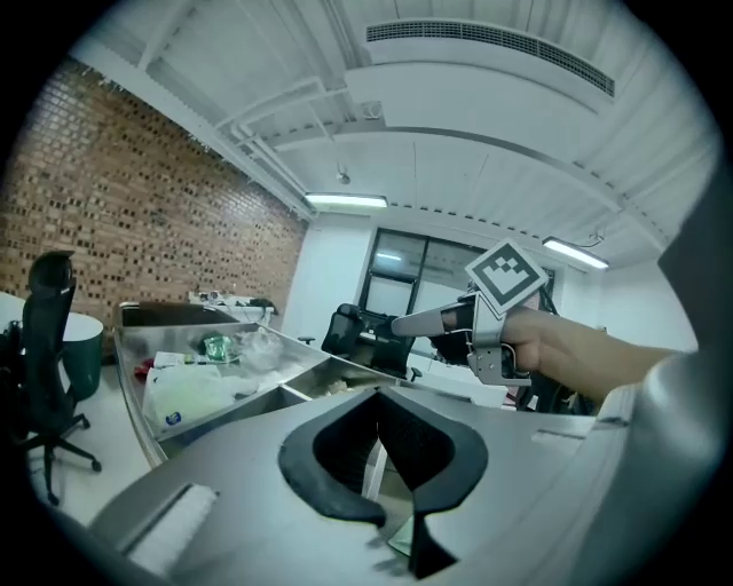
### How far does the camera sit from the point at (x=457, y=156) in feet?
Approx. 4.4 feet

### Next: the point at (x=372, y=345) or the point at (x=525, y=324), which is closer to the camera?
The point at (x=525, y=324)

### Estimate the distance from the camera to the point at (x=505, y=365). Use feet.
Approx. 0.5 feet

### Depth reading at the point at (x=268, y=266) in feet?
Approx. 8.4 feet

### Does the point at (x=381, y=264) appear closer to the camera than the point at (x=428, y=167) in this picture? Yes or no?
No

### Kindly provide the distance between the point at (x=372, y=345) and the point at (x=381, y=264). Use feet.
Approx. 5.0 feet

